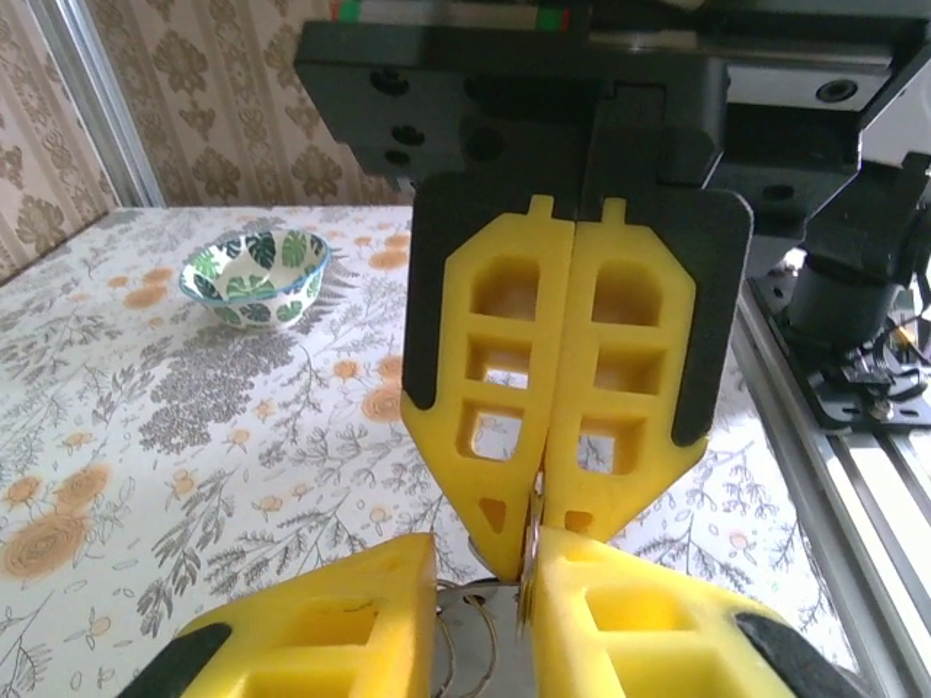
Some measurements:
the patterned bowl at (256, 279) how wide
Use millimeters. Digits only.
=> 114
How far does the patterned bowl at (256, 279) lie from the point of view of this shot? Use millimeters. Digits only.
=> 523
